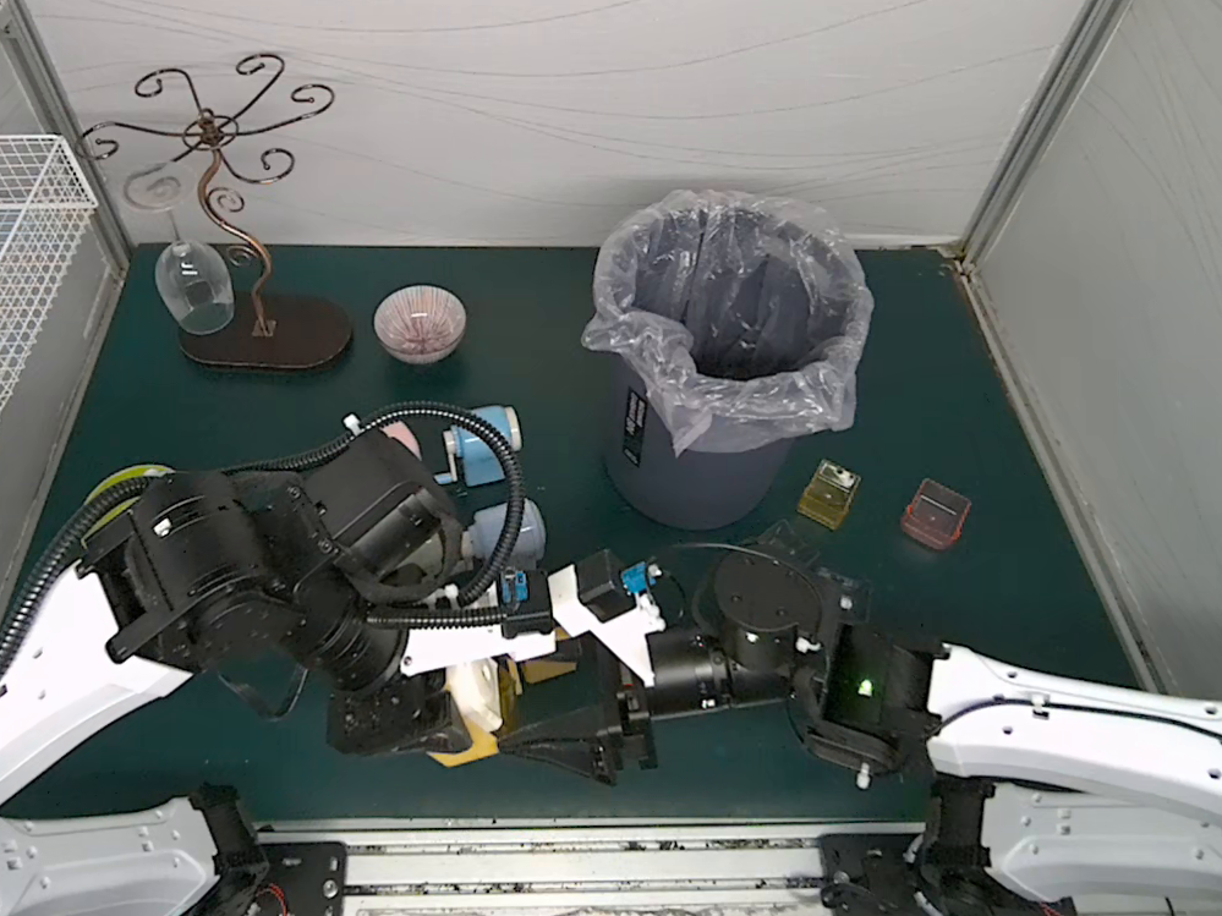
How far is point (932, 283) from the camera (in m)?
1.22
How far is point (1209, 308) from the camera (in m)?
0.85
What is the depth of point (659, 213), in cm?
87.4
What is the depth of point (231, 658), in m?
0.42
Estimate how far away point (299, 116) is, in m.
0.90
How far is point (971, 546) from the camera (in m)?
0.96
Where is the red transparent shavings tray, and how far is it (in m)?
(936, 516), 0.975 m
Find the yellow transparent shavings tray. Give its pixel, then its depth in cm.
(829, 493), 99.5 cm
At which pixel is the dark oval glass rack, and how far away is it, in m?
(308, 334), 1.133 m
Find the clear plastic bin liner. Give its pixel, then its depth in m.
(734, 314), 0.973 m
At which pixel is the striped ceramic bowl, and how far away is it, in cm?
(418, 323), 113.5 cm
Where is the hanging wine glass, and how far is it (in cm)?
(193, 285), 91.4 cm
